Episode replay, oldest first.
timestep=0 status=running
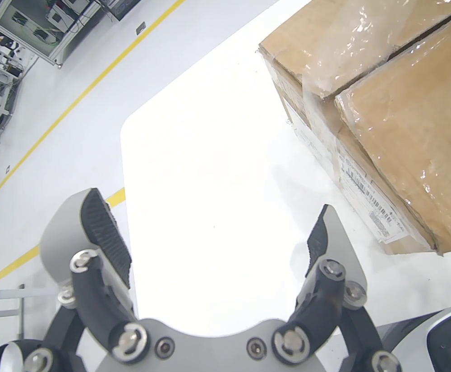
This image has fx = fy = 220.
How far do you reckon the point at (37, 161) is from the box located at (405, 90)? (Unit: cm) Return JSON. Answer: {"answer_cm": 312.4}
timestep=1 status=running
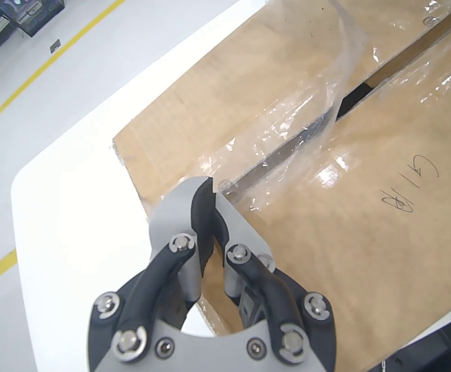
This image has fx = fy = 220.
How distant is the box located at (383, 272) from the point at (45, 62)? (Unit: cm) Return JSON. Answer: {"answer_cm": 251.4}
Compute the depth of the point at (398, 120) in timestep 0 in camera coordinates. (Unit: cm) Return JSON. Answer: {"answer_cm": 14.1}
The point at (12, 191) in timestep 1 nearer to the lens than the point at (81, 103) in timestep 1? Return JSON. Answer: {"answer": true}
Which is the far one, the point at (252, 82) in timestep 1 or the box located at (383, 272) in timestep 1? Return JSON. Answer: {"answer": "point at (252, 82) in timestep 1"}
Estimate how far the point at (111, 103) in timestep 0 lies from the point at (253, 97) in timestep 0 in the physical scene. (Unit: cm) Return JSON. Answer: {"answer_cm": 186.1}
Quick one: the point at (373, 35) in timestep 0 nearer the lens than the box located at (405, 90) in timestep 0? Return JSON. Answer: {"answer": false}
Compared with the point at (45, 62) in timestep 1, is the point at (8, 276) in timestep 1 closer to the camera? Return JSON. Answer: {"answer": true}
